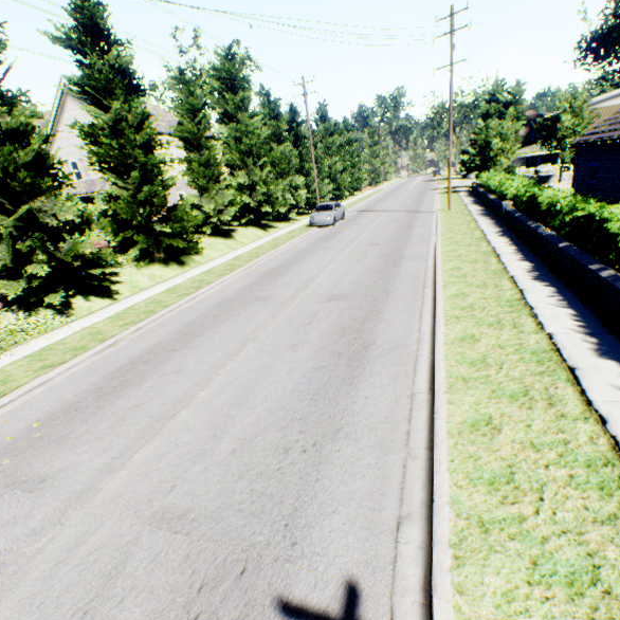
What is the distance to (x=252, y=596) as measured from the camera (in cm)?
318

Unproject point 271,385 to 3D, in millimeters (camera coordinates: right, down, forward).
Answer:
(-744, 1478, 6569)

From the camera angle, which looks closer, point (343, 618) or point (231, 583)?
point (343, 618)

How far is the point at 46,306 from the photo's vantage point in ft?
41.6

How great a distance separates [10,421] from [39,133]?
9.65m

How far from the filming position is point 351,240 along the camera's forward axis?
19734 millimetres

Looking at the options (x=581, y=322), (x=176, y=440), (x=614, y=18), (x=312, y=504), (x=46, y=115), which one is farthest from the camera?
(x=614, y=18)

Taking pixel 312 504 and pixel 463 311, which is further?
pixel 463 311

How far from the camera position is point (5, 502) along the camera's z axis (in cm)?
475

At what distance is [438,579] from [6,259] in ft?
46.8

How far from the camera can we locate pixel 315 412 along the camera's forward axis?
5.63m

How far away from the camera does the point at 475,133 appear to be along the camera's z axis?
57809 mm

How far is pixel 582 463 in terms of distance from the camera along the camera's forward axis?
387cm

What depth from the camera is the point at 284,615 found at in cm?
300

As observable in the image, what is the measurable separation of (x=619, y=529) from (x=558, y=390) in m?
2.29

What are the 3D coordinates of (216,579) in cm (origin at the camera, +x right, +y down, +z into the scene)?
(-94, 273, 337)

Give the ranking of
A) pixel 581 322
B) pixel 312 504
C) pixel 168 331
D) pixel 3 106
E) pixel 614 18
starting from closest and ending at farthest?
pixel 312 504 < pixel 581 322 < pixel 168 331 < pixel 3 106 < pixel 614 18

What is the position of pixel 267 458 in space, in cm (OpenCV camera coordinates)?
(-61, 213, 480)

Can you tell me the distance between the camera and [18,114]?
10.5m

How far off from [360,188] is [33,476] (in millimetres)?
57474

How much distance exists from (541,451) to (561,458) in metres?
0.21

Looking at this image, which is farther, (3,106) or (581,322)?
(3,106)

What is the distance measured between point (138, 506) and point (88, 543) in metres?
0.59
